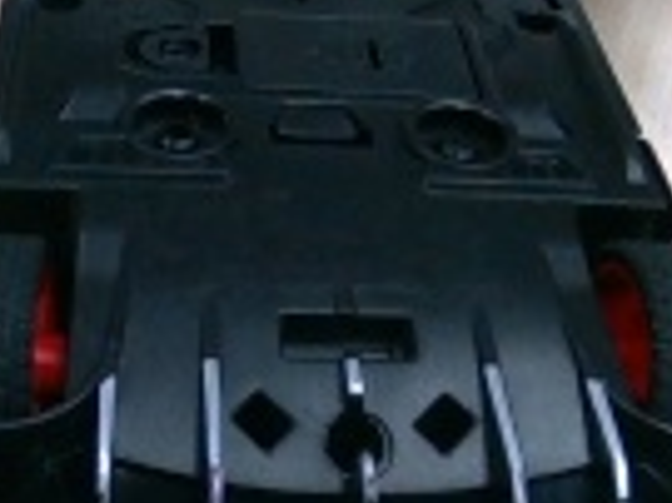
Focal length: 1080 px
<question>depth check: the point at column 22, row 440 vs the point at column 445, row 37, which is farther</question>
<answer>point at column 445, row 37</answer>
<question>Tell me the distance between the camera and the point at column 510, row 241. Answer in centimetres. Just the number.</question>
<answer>8.7</answer>
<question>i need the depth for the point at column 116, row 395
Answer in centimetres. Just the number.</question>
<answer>7.3</answer>
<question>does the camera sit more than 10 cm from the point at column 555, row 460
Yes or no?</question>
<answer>No.</answer>
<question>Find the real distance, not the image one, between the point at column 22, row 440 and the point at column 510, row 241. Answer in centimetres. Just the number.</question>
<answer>4.0</answer>
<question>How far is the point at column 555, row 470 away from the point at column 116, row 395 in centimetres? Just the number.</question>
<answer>3.0</answer>
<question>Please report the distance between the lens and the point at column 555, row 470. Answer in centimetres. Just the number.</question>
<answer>7.4</answer>
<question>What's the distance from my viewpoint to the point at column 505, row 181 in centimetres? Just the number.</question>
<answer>9.2</answer>
